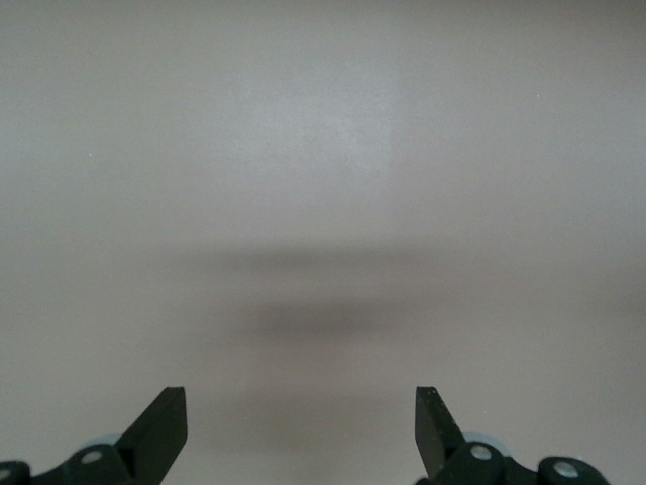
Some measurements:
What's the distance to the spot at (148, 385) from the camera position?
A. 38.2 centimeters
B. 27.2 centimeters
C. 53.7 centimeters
C

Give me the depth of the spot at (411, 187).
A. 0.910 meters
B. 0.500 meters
B

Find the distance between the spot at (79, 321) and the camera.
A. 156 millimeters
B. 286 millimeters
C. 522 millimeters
C

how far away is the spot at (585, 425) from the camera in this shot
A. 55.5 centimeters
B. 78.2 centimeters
A

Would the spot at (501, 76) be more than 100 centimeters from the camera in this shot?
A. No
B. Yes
A

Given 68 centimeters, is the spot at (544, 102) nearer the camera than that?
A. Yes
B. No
A

